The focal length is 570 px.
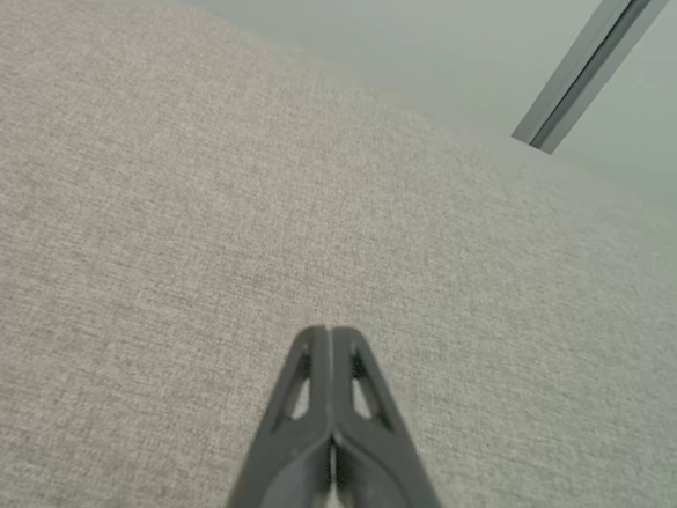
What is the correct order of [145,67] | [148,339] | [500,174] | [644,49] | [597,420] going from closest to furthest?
1. [148,339]
2. [597,420]
3. [145,67]
4. [500,174]
5. [644,49]

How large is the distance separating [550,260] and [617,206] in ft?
0.432

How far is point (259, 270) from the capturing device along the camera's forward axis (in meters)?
0.198

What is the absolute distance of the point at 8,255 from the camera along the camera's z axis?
0.166m

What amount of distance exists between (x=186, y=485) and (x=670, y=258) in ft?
1.060

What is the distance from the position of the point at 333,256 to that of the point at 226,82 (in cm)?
12.9

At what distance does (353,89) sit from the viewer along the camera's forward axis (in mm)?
357

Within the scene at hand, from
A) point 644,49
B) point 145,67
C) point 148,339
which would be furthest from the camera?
point 644,49

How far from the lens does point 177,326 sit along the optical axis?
169mm

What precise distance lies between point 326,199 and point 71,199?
10.0 cm

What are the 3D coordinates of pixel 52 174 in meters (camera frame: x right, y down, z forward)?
(-0.098, -0.027, 0.196)

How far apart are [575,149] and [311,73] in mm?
506

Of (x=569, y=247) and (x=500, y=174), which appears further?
(x=500, y=174)

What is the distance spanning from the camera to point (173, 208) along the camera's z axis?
20.5 cm

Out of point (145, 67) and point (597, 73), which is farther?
point (597, 73)

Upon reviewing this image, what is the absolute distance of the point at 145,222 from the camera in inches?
7.66

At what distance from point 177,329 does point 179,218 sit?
0.050 m

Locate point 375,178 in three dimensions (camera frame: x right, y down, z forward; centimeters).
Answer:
(1.8, -3.5, 27.5)

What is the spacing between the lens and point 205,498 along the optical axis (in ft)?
0.448

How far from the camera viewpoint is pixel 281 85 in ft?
1.049

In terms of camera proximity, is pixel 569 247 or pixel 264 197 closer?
pixel 264 197

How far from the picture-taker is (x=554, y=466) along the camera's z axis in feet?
0.600

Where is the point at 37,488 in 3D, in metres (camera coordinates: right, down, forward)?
(-0.069, 0.054, 0.125)
